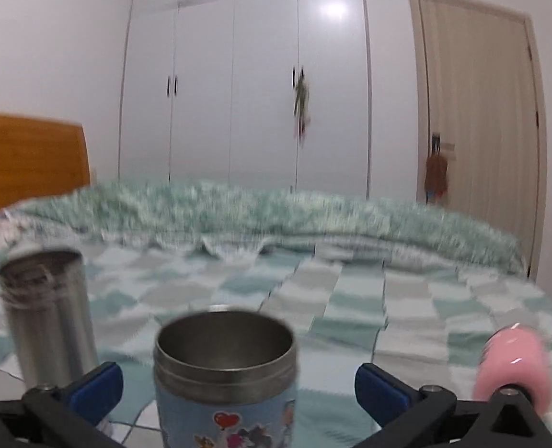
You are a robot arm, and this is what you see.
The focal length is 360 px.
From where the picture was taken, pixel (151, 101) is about two hundred thirty-five centimetres away.
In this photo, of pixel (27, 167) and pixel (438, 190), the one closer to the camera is pixel (27, 167).
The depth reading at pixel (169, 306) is fifty-two centimetres.
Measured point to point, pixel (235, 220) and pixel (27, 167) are one hundred twenty-six centimetres apart.
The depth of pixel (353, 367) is thirty-seven centimetres.
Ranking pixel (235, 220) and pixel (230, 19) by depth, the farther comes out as pixel (230, 19).
